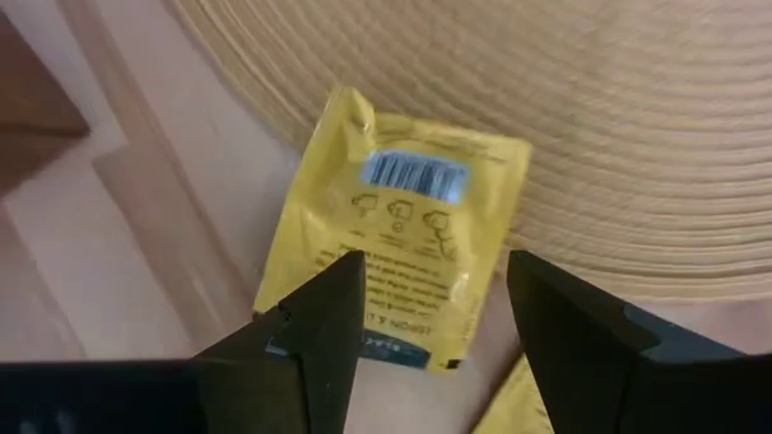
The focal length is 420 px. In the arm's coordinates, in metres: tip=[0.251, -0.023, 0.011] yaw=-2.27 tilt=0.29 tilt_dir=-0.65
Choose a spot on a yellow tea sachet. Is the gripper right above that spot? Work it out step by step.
Yellow tea sachet: at (401, 231)
Spot straight below the gripper: (442, 263)
Error right in the picture ≈ -0.012 m
Error up in the picture ≈ 0.010 m
Picture right, in the arm's axes = (cos(yaw), sin(yaw)) = (cos(-2.27), sin(-2.27)) = (-0.644, -0.765)
Picture up, in the arm's axes = (-sin(yaw), cos(yaw)) = (0.765, -0.644)
Move = error right * picture right + error up * picture up = -0.012 * (-0.644, -0.765) + 0.010 * (0.765, -0.644) = (0.015, 0.003) m
Target = tip + move = (0.251, -0.023) + (0.015, 0.003) = (0.266, -0.020) m
Distance to move = sqrt(0.015^2 + 0.003^2) = 0.015 m
Lined up (within 0.02 m)? 0.015 < 0.02, so yes
